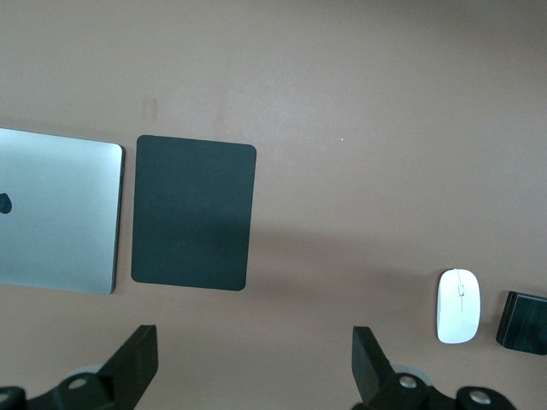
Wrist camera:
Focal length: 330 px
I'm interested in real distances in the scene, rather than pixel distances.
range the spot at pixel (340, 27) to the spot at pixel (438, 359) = 0.497 m
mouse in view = YES
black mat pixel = (194, 214)
